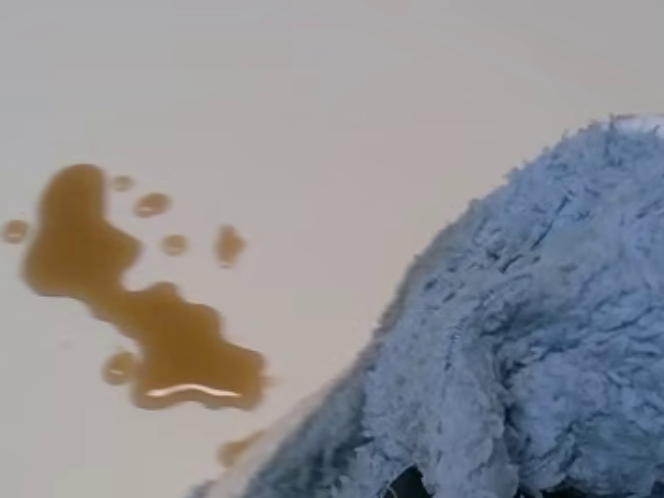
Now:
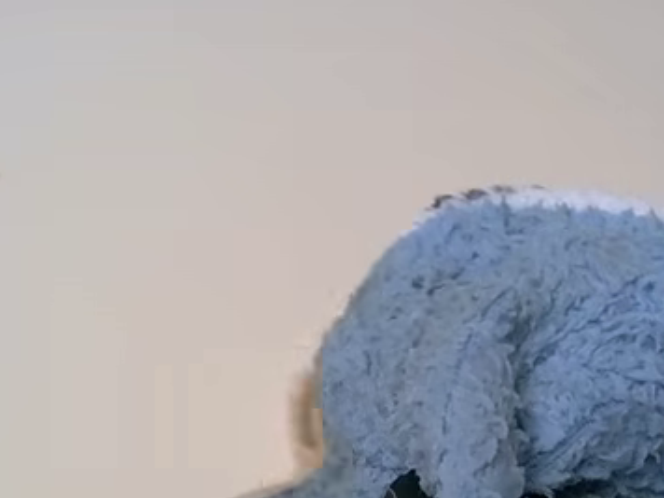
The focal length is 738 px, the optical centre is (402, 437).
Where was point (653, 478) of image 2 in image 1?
moved
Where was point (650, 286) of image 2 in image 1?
moved
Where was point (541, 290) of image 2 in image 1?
moved
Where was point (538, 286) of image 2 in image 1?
moved
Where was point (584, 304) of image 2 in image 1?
moved
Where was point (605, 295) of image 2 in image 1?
moved
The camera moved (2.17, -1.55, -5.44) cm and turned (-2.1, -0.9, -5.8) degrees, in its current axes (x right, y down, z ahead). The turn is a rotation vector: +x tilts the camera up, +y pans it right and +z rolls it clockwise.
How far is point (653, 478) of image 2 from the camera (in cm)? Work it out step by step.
In image 1: it moved, so can't triangulate
Depth ≈ 12.3 cm
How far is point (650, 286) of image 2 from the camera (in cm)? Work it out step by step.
In image 1: it moved, so can't triangulate
Depth ≈ 11.3 cm
